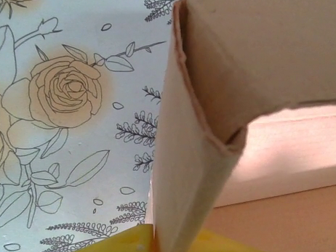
the box at (x=273, y=54) offset from fingertips (cm; use signs: + is right and up and forward) ... +2.2, +6.1, -0.9
